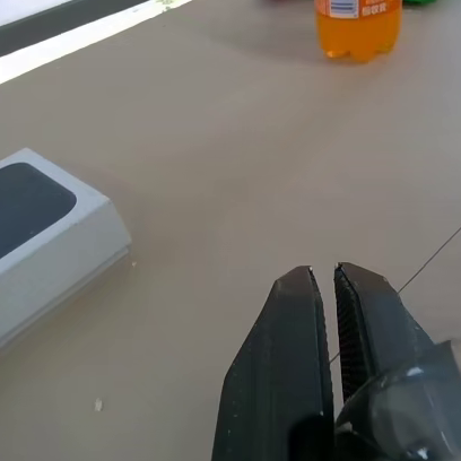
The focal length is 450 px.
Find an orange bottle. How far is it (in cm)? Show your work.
Pixel: (357, 7)
Endpoints: (316, 18), (400, 18)
Apparent span = 400 − 316 = 84 px
True span ≈ 5.8 cm
Depth = focal length × true span / apparent span = 450 × 5.8 / 84 = 31.1 cm
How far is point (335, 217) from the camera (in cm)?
20.9
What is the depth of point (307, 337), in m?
0.071
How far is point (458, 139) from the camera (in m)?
0.240
